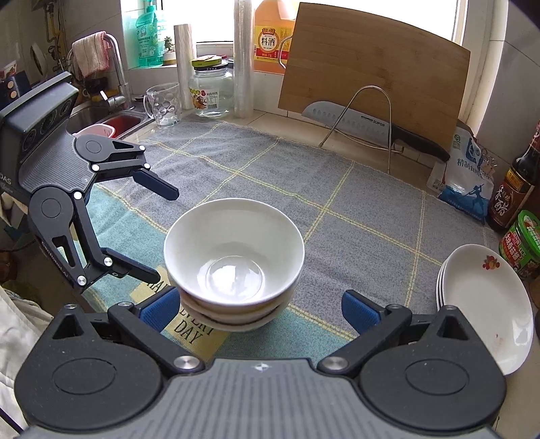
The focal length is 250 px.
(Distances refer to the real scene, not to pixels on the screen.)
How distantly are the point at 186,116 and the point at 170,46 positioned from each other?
13.73 inches

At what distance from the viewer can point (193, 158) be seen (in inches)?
16.62

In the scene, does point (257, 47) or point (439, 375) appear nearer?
point (439, 375)

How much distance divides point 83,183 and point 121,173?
4.8cm

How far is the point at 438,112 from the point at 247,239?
0.421 meters

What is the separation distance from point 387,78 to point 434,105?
0.101 meters

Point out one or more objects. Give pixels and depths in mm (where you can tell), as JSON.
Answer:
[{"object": "jar", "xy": [211, 88], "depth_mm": 499}, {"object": "sink", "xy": [111, 122]}, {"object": "glass mug", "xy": [164, 105]}]

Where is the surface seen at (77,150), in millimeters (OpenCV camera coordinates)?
(-172, -76, 177)

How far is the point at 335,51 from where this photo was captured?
1.215 feet

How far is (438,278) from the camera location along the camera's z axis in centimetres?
23.2

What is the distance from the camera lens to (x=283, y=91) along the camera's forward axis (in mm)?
451

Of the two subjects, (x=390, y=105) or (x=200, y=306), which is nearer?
(x=200, y=306)

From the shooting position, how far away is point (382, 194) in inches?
14.86

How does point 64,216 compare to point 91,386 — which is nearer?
point 91,386

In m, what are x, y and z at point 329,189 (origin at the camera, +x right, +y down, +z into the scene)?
(0.105, -0.067, 0.379)

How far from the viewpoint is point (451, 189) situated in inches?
14.11

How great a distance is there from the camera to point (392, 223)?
1.100 feet

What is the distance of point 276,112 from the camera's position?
575 mm
